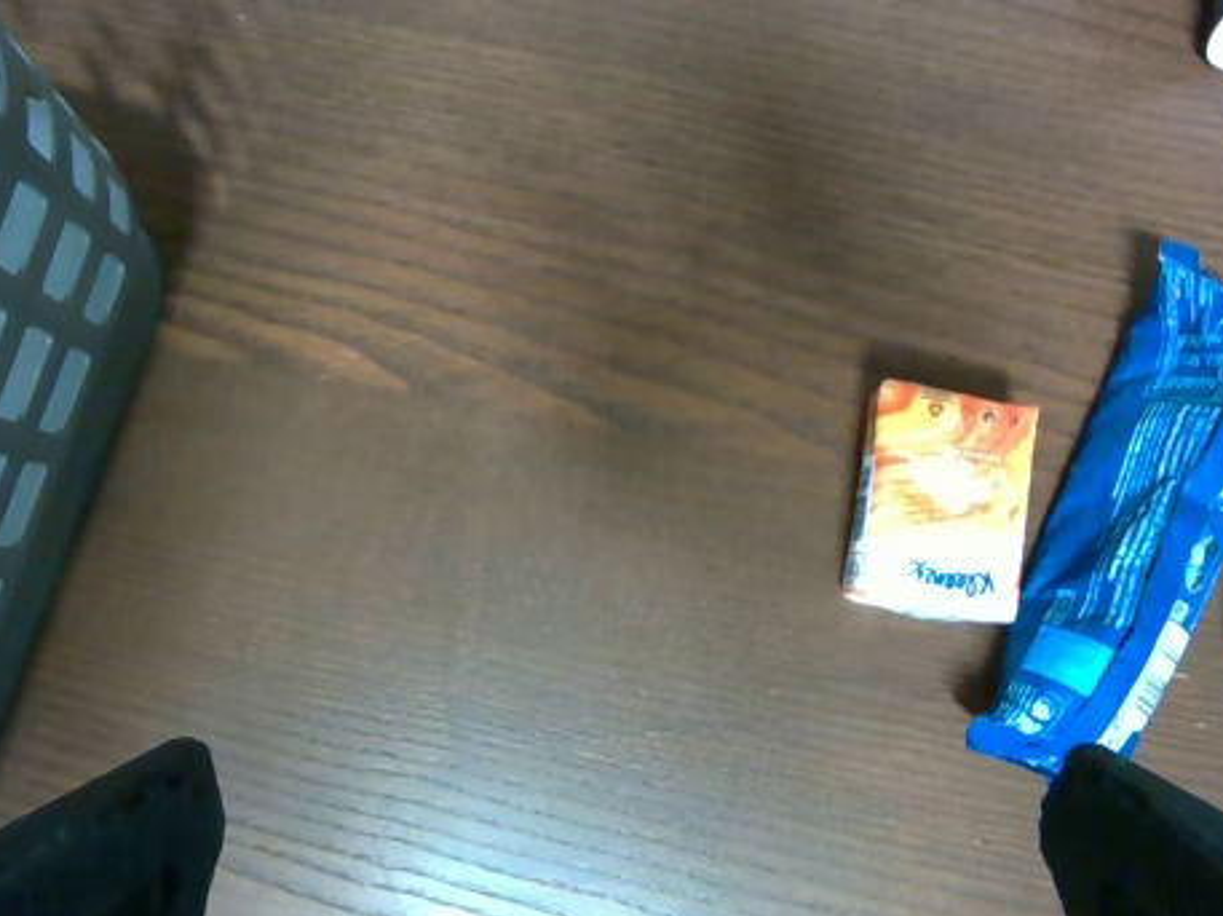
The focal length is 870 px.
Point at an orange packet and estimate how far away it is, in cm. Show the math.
Position in the image: (946, 480)
Edges: (927, 618), (962, 395)
Span in pixels = √((962 - 927)² + (618 - 395)²) = 226 px
Physical span ≈ 7.5 cm
Distance from the camera = focal length · physical span / span in pixels = 870 · 7.5 / 226 = 28.9 cm
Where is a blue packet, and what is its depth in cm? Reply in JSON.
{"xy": [1136, 539], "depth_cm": 28.4}
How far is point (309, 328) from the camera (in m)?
0.329
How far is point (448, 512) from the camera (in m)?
0.318
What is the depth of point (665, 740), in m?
0.306
